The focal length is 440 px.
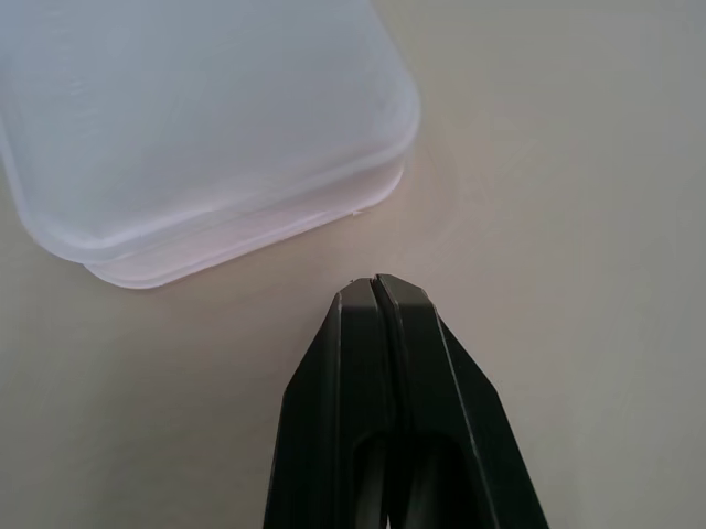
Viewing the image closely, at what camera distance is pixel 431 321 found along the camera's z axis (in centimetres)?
7.0

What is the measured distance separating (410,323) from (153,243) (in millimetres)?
72

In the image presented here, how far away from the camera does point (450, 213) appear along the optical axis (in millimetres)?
116

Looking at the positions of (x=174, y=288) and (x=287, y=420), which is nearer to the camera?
(x=287, y=420)

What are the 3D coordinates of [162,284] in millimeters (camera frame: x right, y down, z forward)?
(-45, 5, 106)

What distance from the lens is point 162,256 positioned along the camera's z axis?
98 millimetres

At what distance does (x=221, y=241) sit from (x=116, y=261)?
2.3 centimetres

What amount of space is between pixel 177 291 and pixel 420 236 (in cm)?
6.3

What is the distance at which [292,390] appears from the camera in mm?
63

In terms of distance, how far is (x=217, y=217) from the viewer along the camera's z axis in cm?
9.2

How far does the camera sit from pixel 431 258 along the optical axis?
0.366ft

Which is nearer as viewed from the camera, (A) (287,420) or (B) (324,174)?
(A) (287,420)

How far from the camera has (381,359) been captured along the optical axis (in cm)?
6.4

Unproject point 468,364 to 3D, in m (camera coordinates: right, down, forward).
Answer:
(0.018, 0.015, 0.066)

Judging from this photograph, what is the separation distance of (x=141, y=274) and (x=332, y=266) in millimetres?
45

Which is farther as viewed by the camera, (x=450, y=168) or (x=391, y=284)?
(x=450, y=168)

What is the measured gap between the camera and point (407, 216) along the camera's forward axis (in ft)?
0.378

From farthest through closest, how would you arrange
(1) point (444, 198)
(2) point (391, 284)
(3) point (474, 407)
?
(1) point (444, 198) > (2) point (391, 284) > (3) point (474, 407)

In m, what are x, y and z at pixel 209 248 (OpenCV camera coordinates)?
(-0.032, -0.004, 0.101)

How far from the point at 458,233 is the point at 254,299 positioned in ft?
0.181

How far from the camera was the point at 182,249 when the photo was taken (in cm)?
9.9

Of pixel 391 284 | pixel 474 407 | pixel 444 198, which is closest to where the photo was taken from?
pixel 474 407

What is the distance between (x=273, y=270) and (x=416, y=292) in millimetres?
43
